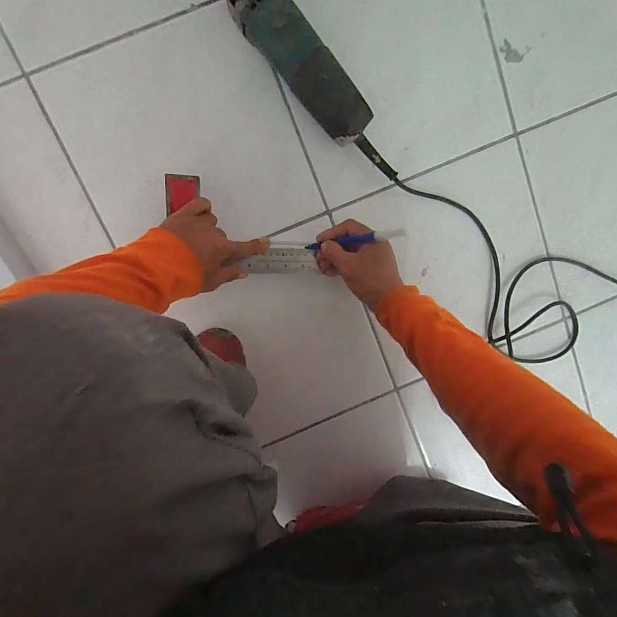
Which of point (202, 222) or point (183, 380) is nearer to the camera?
point (183, 380)

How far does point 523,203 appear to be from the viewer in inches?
19.91

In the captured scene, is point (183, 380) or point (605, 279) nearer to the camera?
point (183, 380)

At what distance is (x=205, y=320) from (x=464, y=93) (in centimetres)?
50.0

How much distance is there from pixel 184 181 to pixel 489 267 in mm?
459

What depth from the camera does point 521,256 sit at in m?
0.51

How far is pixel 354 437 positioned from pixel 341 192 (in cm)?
37.7

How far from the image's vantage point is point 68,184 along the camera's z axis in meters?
0.45

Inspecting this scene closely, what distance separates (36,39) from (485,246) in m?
0.67

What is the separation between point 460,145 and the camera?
1.605 feet

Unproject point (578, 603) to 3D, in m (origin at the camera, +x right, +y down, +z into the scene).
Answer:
(0.117, 0.128, 0.145)

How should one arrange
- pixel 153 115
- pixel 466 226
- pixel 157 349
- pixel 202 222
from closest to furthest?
pixel 157 349 → pixel 202 222 → pixel 153 115 → pixel 466 226

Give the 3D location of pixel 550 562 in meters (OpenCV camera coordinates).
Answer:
(0.113, 0.119, 0.157)

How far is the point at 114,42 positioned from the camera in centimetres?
43.0

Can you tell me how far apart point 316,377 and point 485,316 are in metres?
0.28

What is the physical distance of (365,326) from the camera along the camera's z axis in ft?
1.71

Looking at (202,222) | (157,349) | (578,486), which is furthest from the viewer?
(202,222)

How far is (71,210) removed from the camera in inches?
17.96

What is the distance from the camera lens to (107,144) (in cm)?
45.4

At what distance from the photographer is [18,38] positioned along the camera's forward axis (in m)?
0.42

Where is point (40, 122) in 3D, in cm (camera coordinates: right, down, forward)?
(-35.0, -24.3, 43.7)

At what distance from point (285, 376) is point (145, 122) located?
412mm

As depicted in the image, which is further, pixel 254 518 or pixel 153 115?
pixel 153 115
